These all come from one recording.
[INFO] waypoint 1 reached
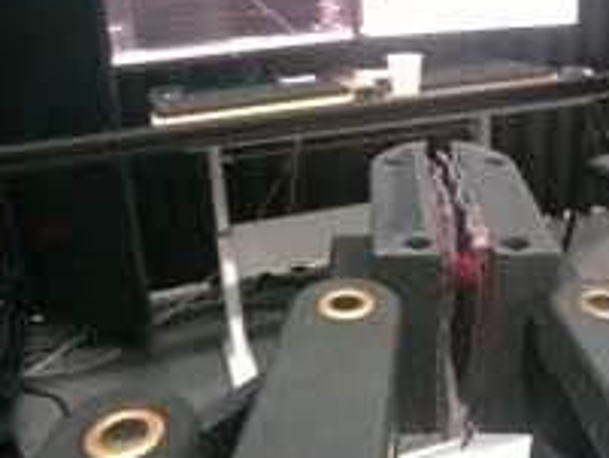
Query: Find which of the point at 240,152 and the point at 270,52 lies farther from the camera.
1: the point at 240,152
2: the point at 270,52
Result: 1
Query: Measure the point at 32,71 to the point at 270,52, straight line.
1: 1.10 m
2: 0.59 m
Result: 2
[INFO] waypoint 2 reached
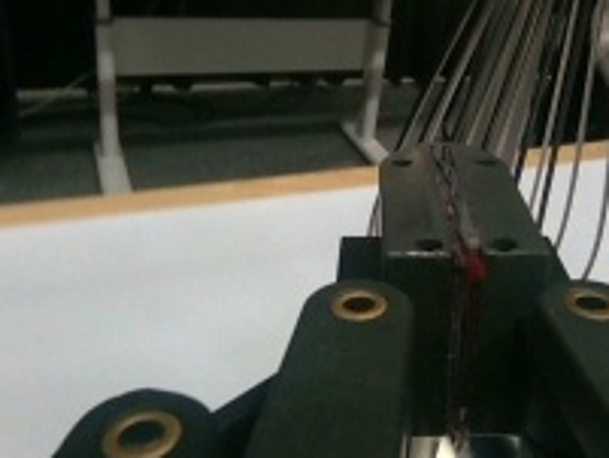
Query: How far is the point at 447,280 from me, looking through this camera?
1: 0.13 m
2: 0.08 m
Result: 2
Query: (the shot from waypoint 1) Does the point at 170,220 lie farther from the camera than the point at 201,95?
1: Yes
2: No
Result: 1
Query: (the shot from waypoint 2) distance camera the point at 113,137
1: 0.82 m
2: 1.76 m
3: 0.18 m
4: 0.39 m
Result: 2
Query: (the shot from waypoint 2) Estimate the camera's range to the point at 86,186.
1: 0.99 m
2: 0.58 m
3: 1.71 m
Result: 3
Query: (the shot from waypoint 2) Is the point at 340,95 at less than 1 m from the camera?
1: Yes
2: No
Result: 2
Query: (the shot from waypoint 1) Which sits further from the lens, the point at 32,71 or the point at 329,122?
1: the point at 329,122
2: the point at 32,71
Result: 2
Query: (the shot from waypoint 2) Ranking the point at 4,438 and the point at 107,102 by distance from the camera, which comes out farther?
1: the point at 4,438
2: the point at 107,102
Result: 2
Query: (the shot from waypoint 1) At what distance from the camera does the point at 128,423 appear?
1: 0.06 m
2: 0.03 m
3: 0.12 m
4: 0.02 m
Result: 1
